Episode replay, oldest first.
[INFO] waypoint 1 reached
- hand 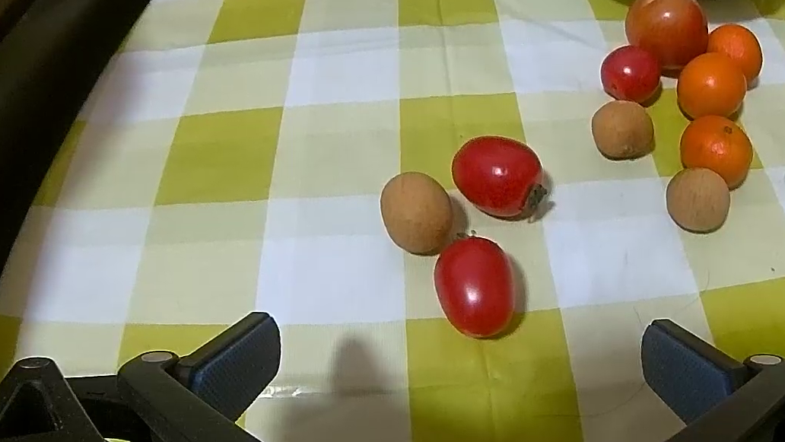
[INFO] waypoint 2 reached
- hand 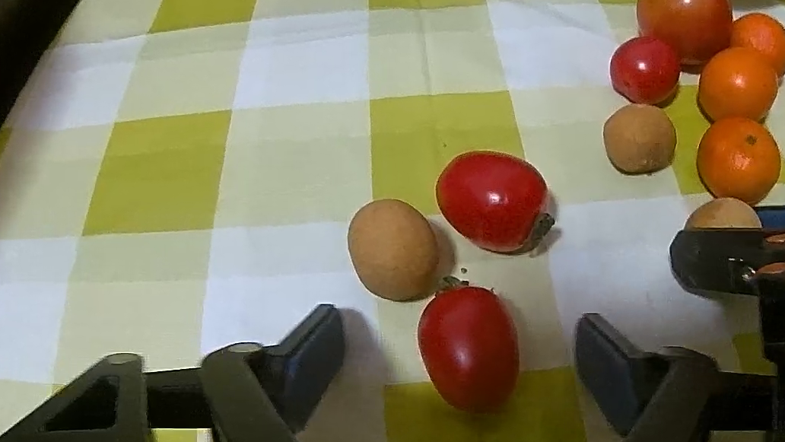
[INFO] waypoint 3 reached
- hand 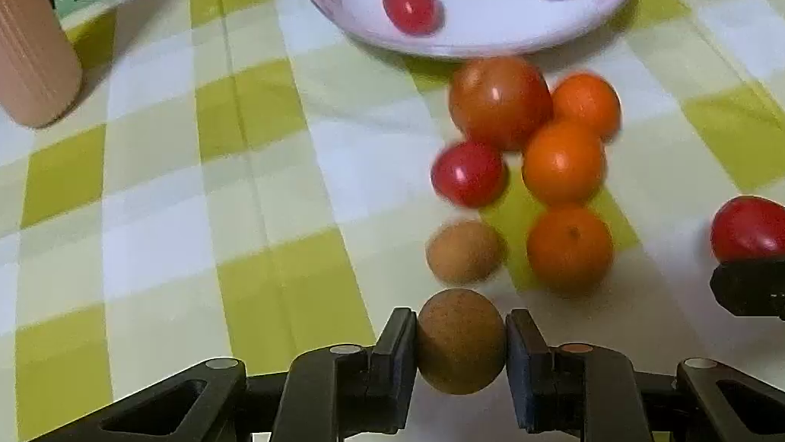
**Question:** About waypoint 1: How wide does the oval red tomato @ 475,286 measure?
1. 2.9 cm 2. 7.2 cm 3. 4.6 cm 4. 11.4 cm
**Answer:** 1.

